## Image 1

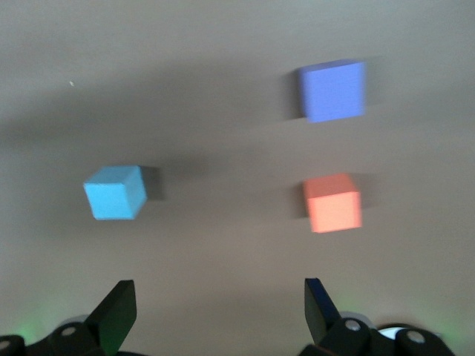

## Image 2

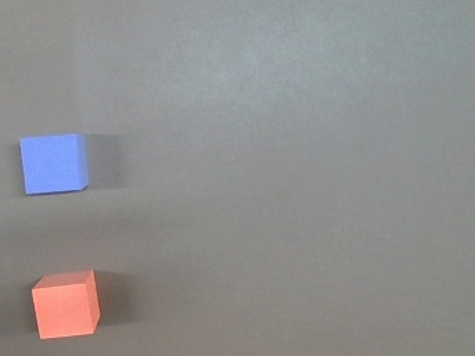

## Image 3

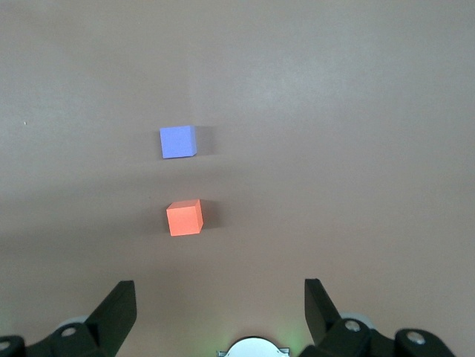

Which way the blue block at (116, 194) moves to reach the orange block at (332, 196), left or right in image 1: right.
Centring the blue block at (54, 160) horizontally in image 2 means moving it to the right.
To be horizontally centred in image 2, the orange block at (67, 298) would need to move right.
